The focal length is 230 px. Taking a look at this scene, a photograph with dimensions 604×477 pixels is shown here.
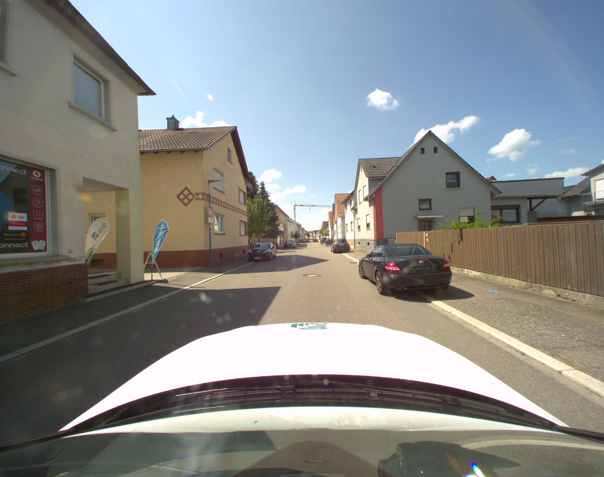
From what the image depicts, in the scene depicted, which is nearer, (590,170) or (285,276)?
(285,276)

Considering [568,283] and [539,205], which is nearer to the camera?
[568,283]

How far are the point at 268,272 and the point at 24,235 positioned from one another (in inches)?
288

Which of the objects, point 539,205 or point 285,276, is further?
point 539,205

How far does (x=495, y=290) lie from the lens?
566 centimetres

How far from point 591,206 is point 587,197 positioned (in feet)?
3.28

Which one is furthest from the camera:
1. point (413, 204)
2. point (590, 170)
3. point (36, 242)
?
point (590, 170)

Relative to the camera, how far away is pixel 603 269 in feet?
13.7

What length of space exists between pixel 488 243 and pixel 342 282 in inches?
181

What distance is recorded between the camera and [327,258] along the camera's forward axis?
17309 millimetres

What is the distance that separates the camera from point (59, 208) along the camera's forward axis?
5.43 m

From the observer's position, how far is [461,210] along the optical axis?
18.2m

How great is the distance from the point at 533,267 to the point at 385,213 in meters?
13.5

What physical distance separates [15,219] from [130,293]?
2.95m

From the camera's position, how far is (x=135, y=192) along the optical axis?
784cm

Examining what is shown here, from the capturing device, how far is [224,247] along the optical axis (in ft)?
51.6

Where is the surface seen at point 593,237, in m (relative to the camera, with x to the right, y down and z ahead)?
(5.48, 0.01, 4.31)

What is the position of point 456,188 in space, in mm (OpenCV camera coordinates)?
(12072, -3867, 18184)

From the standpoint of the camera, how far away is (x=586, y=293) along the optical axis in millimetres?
4422

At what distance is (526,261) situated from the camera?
5.68 m

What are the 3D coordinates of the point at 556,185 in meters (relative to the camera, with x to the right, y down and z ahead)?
(28.56, -5.84, 25.76)

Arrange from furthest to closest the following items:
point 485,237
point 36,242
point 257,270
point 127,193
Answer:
point 257,270 > point 127,193 > point 485,237 > point 36,242

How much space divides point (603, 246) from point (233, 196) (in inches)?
709
